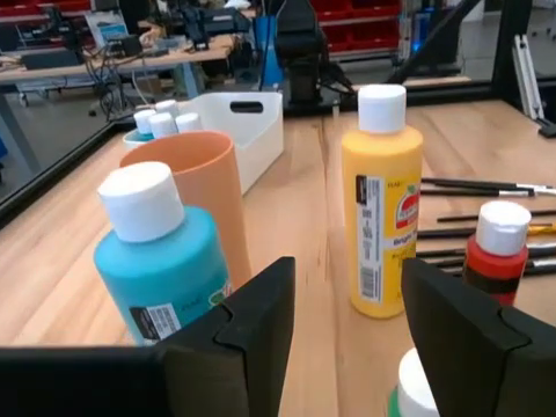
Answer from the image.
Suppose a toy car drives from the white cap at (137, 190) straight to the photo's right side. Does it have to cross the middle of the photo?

Yes.

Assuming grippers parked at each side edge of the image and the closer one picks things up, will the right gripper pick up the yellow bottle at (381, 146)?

Yes.

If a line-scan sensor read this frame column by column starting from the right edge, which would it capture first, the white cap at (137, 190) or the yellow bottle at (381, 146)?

The yellow bottle.

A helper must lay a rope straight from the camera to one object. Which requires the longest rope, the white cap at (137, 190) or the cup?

The cup.

